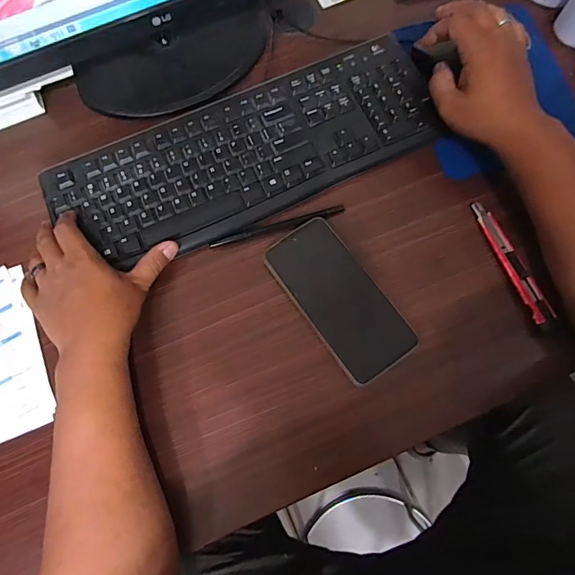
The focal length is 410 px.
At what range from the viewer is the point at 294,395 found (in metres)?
0.40

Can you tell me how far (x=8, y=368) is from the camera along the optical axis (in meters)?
0.40

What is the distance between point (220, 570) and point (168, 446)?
0.27m

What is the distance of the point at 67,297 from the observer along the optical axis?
356 millimetres

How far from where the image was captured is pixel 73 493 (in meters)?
0.31

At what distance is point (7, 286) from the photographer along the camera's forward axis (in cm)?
42.3

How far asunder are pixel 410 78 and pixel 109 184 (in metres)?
0.36

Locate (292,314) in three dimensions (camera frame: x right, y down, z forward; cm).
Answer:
(0.4, 2.7, 41.0)

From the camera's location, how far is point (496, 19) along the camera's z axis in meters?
0.40

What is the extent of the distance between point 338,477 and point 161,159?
36.9 cm

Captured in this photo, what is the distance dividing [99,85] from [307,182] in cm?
29.0

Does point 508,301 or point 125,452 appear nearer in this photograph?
point 125,452

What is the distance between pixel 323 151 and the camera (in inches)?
17.47

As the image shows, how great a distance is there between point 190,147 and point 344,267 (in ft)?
0.71

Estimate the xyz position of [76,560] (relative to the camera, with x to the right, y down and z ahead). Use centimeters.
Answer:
(-15.3, 19.7, 29.3)

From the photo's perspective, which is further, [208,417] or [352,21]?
[352,21]

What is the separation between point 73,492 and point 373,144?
16.80 inches

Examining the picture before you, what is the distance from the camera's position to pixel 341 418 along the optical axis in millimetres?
383

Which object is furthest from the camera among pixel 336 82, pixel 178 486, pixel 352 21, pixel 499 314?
pixel 352 21

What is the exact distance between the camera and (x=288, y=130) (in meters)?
0.45

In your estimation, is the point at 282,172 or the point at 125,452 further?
the point at 282,172

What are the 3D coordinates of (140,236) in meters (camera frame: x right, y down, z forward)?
(-0.154, -0.053, 0.420)

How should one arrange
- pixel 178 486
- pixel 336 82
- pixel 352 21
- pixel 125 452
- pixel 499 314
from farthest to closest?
pixel 352 21 → pixel 336 82 → pixel 499 314 → pixel 178 486 → pixel 125 452
